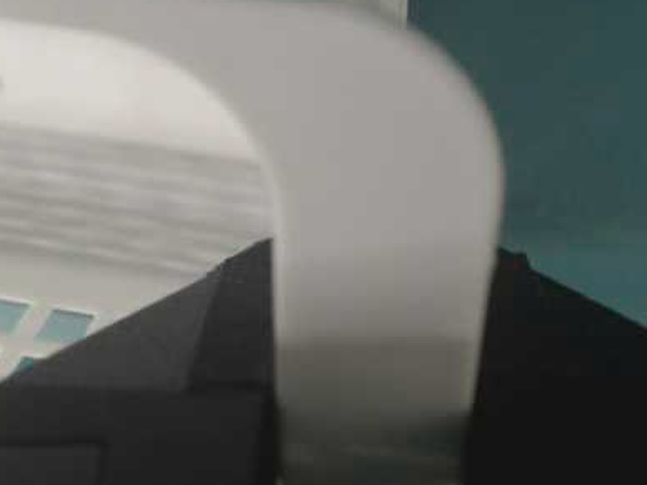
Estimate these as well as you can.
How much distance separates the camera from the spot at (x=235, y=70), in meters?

0.083m

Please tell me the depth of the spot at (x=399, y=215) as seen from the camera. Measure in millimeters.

88mm

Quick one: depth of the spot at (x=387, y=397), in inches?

3.8in

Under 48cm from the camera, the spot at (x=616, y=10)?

yes

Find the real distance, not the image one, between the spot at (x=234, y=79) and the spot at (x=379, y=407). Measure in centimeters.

3.4cm

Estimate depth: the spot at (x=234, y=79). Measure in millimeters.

83mm

